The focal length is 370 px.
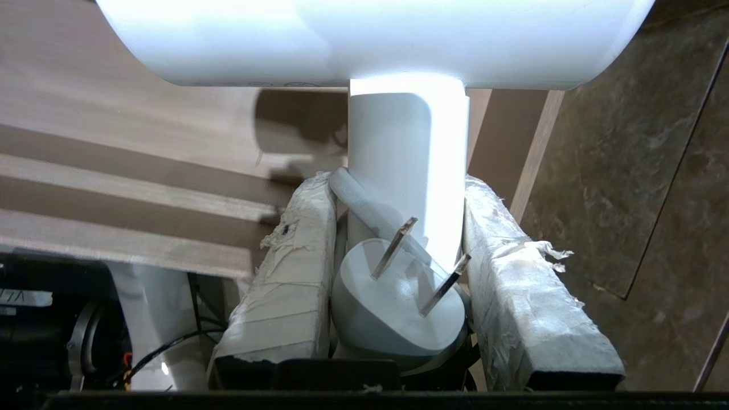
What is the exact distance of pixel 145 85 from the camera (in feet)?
1.269

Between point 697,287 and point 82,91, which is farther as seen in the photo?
point 82,91

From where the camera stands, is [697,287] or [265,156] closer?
[697,287]

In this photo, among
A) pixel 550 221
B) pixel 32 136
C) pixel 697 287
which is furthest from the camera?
pixel 550 221

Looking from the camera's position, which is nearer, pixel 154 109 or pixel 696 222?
pixel 696 222

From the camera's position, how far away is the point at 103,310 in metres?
0.493

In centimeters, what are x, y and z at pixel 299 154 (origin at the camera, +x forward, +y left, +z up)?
(43.7, 8.3, 6.2)

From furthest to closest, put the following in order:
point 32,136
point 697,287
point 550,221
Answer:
point 550,221, point 32,136, point 697,287

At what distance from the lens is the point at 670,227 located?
12.89 inches

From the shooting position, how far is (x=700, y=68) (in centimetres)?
33.4

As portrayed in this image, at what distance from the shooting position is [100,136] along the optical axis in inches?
15.43

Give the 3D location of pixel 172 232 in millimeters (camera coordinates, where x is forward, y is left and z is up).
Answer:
(286, 154, -20)

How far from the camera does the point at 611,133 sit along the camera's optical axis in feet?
1.341

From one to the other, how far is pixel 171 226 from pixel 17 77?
9.97 inches

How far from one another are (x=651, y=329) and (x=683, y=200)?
119mm

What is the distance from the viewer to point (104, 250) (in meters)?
0.252

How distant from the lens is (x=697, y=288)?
0.299 metres

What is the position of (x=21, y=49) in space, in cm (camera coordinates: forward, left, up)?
(35.8, 34.5, 15.5)

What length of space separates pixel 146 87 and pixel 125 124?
0.152ft

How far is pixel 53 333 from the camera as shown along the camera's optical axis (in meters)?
0.486

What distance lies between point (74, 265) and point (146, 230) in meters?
0.258

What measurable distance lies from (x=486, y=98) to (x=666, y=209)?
8.80 inches

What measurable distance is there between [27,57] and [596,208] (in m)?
0.618
